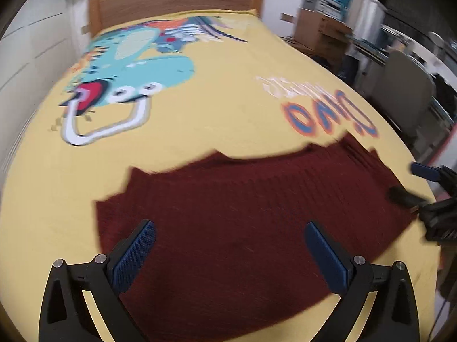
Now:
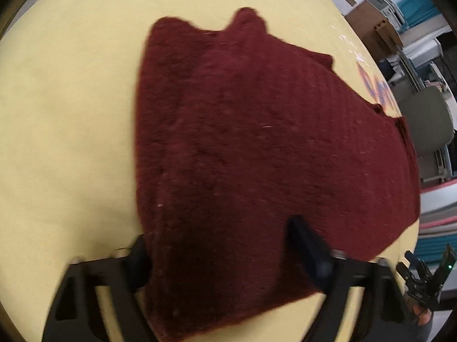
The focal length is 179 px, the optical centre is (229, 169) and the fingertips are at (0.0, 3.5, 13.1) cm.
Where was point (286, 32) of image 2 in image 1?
[188, 138]
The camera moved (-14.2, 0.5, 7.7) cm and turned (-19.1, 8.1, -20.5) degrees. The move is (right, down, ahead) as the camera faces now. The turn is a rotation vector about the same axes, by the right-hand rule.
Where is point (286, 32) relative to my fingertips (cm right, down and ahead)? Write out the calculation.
Same point in image 1: (188, 138)
Lens distortion: too large to triangulate
Estimated depth: about 18.4 cm
Right of the camera: about 7.9 cm
Down from the camera: about -19.3 cm
Offset = (right, down, depth) - fingertips = (7.9, -19.3, 18.4) - (0.0, 3.5, 13.1) = (7.9, -22.8, 5.3) cm
Would closing now pinch that exact spot? no
